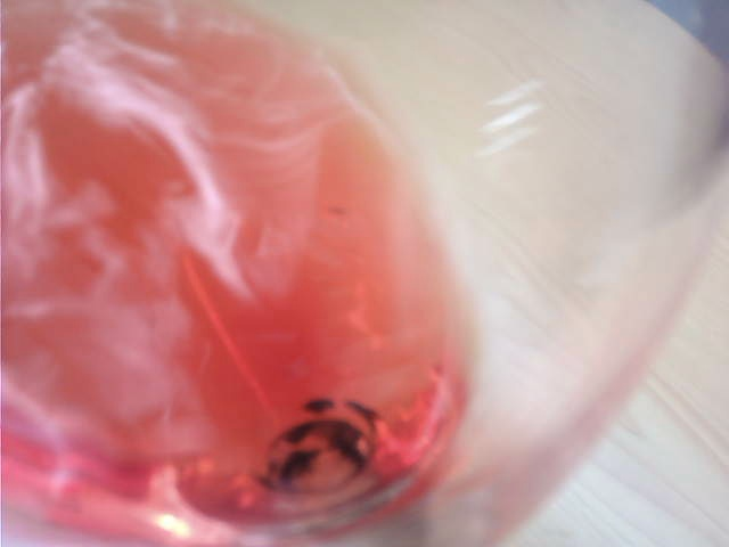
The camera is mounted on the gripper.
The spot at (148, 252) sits 26.8 centimeters from the camera.
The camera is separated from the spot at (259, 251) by 28.1 centimeters.
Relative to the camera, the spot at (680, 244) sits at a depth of 33.9 centimeters.
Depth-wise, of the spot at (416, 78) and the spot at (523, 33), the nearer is the spot at (416, 78).
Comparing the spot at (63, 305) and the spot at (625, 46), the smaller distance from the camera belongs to the spot at (63, 305).
